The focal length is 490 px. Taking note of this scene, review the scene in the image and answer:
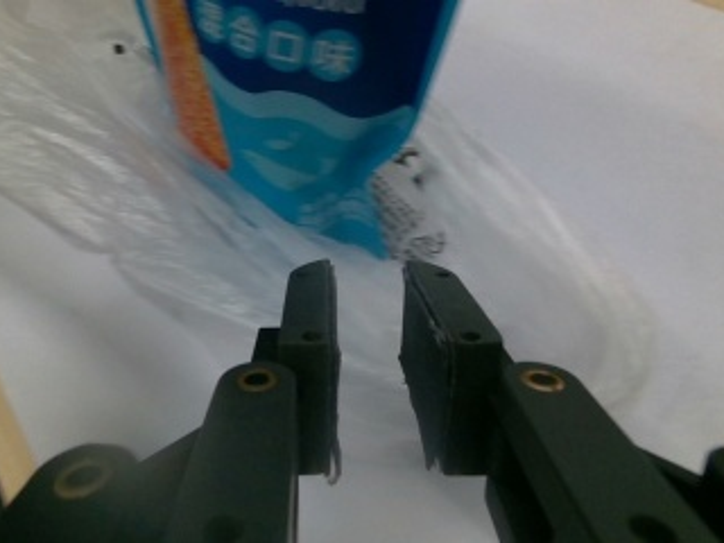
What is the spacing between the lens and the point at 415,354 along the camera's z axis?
9.6 centimetres

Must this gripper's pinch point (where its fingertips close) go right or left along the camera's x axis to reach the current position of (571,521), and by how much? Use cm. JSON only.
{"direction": "right", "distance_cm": 2.1}

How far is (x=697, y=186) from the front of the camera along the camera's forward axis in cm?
26.4

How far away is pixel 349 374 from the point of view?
194 millimetres

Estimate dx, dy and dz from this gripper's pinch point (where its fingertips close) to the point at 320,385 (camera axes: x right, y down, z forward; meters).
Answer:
(-0.007, 0.012, -0.035)

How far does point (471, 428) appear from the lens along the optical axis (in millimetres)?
79

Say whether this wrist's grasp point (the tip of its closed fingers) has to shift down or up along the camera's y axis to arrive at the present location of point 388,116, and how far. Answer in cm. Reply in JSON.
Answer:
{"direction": "up", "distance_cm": 5.6}

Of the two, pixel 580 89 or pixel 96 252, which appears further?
pixel 580 89

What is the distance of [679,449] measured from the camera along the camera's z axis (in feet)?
0.601

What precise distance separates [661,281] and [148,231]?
0.777 ft

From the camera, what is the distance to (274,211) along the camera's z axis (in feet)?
0.673

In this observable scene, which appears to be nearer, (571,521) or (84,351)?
(571,521)

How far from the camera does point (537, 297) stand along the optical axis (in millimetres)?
220

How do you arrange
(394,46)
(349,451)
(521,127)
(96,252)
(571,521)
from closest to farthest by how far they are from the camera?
(571,521) < (394,46) < (349,451) < (96,252) < (521,127)

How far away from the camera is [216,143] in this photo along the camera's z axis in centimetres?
19.8

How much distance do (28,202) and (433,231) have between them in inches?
8.25

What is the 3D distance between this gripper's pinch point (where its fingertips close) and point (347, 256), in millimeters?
109

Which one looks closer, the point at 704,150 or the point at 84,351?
the point at 84,351

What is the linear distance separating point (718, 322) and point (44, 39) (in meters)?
0.416

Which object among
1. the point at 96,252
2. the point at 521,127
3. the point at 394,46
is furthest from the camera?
the point at 521,127

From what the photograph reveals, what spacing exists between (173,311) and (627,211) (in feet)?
0.730

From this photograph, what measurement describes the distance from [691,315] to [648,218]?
5.5 cm

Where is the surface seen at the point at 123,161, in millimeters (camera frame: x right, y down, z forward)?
(-129, -59, 255)

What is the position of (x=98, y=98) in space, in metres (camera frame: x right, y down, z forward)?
(-0.160, -0.105, 0.286)

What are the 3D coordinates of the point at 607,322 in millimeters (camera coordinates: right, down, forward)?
(102, 21, 214)

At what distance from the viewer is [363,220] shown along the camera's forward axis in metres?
0.211

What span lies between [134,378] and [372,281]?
0.346 feet
